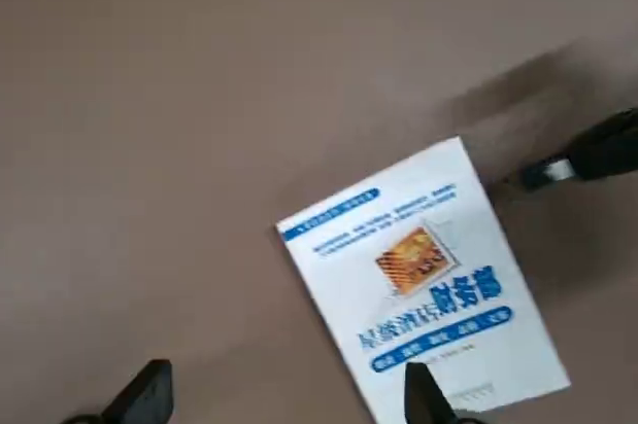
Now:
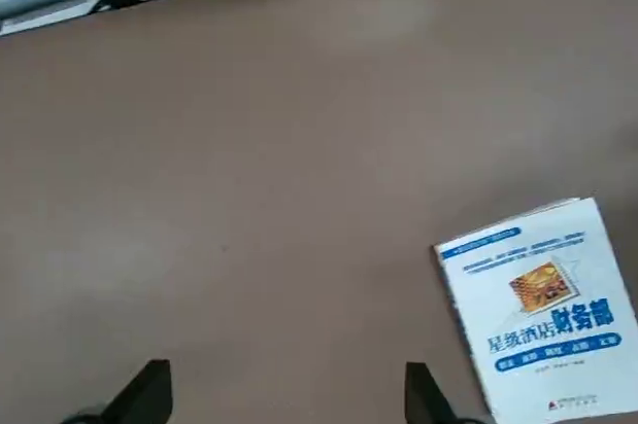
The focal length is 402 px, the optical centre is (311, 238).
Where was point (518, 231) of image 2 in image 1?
[377, 192]
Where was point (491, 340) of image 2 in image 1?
[362, 335]
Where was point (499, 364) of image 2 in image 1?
[376, 364]
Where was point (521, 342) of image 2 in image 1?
[399, 332]
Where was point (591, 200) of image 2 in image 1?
[457, 141]
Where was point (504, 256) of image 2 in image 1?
[363, 228]
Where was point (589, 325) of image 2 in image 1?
[475, 301]
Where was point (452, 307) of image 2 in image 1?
[309, 300]
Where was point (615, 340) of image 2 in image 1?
[507, 314]
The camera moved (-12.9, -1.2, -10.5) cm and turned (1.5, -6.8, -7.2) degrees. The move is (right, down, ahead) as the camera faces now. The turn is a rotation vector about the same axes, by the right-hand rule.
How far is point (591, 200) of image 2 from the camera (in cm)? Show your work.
Match in image 1: (457, 141)
Lens distortion: small
Corrected for the turn = (457, 141) rotated by (-1.5, 6.8, 7.2) degrees = (524, 170)
Shift in x = 524 - 591 = -67 px
Pixels from centre = 524 - 311 = 213 px
Depth = (focal length * move right - pixels from centre * move ahead) / shift = (402 * (-12.9) - 213 * (-10.5)) / (-67) = (-5185.8 - (-2236.5)) / (-67) = -2949.3 / (-67) = 44.0 cm
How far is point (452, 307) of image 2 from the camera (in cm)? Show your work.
Match in image 1: (309, 300)
Lens distortion: small
Corrected for the turn = (309, 300) rotated by (-1.5, 6.8, 7.2) degrees = (348, 313)
Shift in x = 348 - 452 = -104 px
Pixels from centre = 348 - 311 = 37 px
Depth = (focal length * move right - pixels from centre * move ahead) / shift = (402 * (-12.9) - 37 * (-10.5)) / (-104) = (-5185.8 - (-388.5)) / (-104) = -4797.3 / (-104) = 46.1 cm
